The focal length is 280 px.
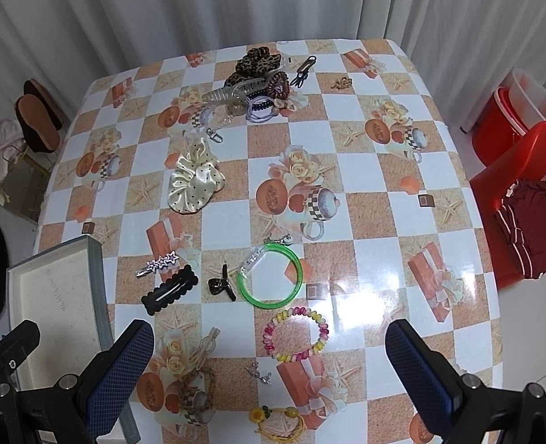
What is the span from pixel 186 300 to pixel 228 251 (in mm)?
80

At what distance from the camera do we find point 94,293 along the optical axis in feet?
0.956

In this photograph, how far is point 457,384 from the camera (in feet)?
0.193

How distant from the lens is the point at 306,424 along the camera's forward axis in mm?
250

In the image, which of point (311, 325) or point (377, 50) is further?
point (377, 50)

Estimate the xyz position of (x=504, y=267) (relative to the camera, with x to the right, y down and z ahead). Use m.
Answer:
(0.733, 0.122, 0.630)

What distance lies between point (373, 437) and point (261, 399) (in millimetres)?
148

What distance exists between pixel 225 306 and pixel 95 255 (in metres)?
0.198

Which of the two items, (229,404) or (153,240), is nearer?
(229,404)

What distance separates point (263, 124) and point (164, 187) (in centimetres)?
17.7

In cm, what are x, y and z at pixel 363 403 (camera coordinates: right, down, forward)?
(10.7, 20.7, 25.6)

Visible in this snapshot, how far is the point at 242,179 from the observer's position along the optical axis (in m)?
0.373

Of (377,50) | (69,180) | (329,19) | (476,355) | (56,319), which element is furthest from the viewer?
(329,19)

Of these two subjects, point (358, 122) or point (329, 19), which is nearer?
point (358, 122)

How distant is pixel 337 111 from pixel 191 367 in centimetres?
42.6

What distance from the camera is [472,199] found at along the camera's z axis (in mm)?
336

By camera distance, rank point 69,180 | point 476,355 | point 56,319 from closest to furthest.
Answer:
point 476,355, point 56,319, point 69,180

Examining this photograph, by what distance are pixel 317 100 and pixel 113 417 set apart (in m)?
0.470

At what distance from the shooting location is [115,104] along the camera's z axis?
18.18 inches

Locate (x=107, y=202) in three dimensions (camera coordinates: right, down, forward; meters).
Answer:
(-0.256, -0.034, 0.373)

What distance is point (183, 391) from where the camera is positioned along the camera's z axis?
0.884 ft

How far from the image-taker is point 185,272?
32.0 cm

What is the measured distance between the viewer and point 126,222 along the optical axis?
35.9cm
